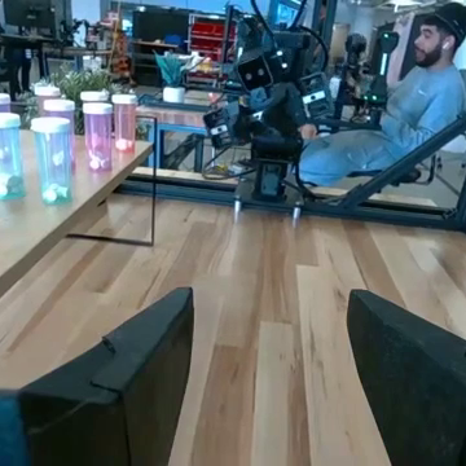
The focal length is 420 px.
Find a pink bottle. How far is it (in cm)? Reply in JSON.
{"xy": [96, 110], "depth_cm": 39.2}
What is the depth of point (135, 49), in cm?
374.8
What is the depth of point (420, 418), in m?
0.073
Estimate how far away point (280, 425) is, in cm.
33.7
